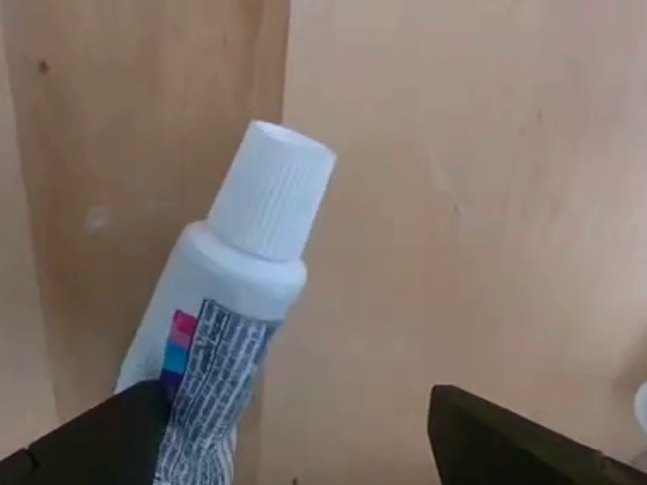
(1) Up or down, going by the wrist camera, to point the end effector at the small white squeeze tube at (x=225, y=342)?
Solution: The gripper should go up.
(2) Is the small white squeeze tube at (x=225, y=342) further left than the gripper is? Yes or no?
Solution: Yes.
